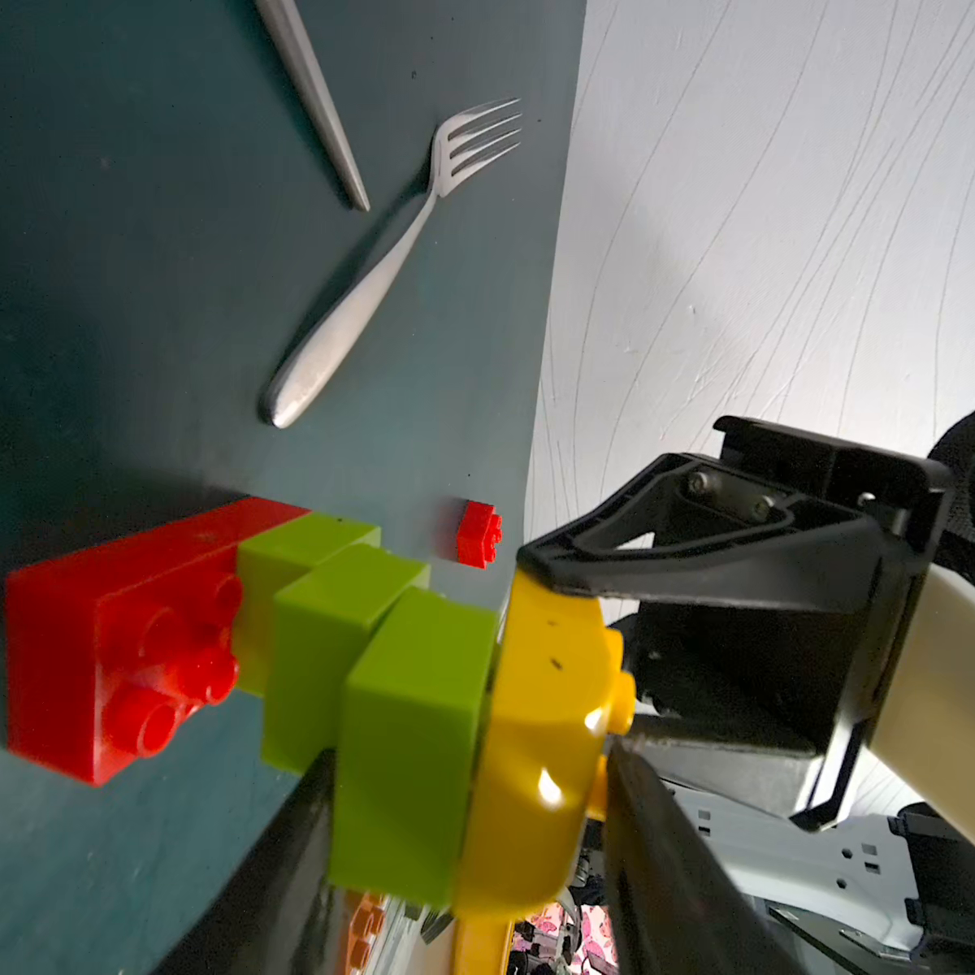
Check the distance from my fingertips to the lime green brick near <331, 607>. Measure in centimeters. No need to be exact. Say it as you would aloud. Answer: four centimetres
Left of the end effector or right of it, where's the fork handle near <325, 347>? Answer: left
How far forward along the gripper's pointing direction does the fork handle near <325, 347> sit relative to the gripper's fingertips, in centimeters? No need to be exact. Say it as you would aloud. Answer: ten centimetres
